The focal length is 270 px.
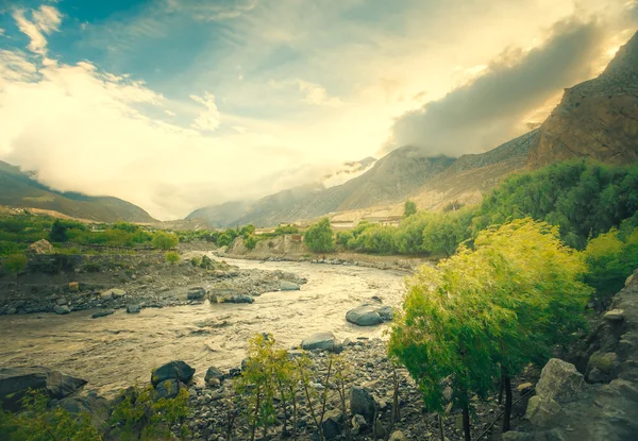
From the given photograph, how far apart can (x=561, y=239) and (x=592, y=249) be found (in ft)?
87.7

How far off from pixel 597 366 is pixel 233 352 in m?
23.2

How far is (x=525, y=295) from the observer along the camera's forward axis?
1266 cm

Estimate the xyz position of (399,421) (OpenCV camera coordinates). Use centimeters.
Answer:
(403, 1008, 1376)

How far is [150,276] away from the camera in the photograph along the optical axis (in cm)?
5222

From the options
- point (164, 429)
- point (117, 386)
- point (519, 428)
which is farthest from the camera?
point (117, 386)

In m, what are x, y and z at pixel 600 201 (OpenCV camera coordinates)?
(47.22, -3.21, 46.06)

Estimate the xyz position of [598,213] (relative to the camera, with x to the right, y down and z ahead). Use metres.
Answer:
(47.05, -1.25, 46.25)

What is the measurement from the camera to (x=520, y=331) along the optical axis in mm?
12180

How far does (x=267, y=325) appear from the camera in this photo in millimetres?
30734

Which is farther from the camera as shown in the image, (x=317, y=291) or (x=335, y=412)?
(x=317, y=291)

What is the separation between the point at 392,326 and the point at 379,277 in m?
57.6

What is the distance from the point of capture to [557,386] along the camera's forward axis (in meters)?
10.3

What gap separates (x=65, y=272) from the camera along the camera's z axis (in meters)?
44.2

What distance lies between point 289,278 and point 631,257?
173ft

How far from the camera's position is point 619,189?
1770 inches

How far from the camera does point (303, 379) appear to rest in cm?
1101

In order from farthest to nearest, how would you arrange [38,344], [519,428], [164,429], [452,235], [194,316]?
[452,235] > [194,316] > [38,344] > [164,429] > [519,428]

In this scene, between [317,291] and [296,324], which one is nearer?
[296,324]

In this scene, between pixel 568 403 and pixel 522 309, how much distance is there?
12.4 feet

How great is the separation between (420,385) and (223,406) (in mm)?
11060

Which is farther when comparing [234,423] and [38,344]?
[38,344]

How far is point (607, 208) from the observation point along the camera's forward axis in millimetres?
45062
